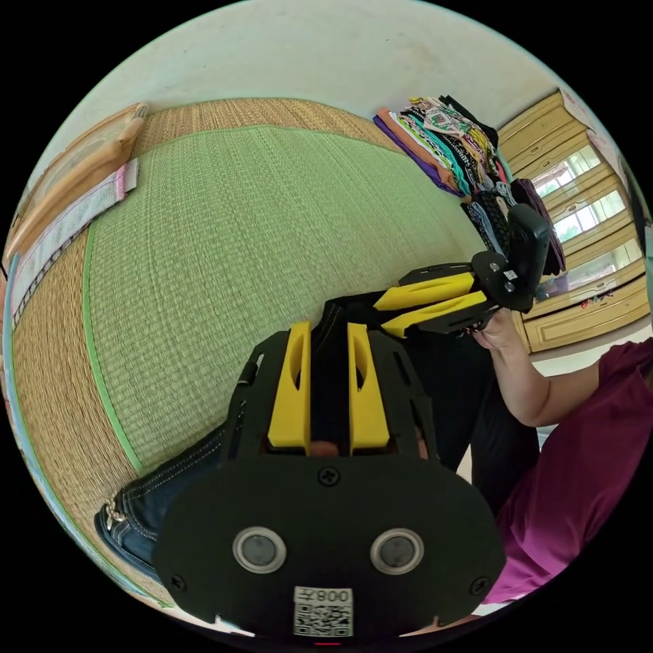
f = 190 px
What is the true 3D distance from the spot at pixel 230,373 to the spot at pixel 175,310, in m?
My estimate is 0.109 meters.

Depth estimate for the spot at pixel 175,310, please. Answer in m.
Looks like 0.193 meters.

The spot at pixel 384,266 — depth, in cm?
Somewhere near 38.9 centimeters.

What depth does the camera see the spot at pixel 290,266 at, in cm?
It's roughly 28.1 centimeters from the lens.

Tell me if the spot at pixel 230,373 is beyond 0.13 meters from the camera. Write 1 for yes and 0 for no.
1

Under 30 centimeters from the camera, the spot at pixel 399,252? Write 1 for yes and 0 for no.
0

